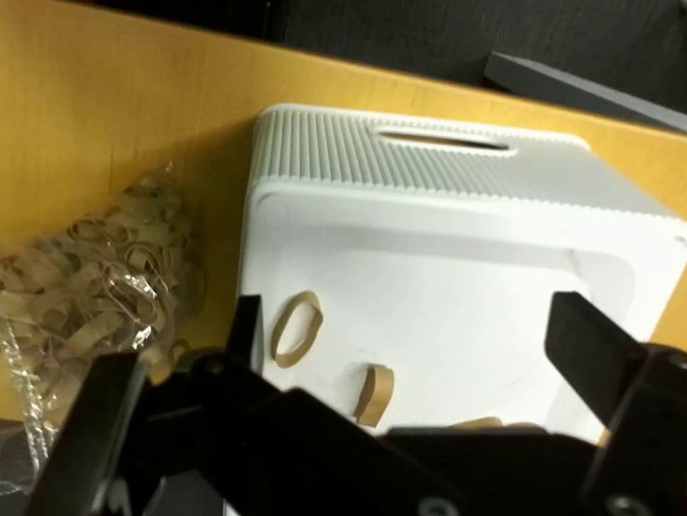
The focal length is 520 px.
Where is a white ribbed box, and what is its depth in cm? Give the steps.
Pixel: (430, 219)
Edges: (242, 258), (666, 301)
Span in the image = √((666 − 242)² + (301 − 258)²) = 426 px
Physical span ≈ 26.5 cm
Depth = focal length × physical span / span in the image = 520 × 26.5 / 426 = 32.3 cm
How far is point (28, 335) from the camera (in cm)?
30.0
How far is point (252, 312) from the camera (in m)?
0.15
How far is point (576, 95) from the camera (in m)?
0.74
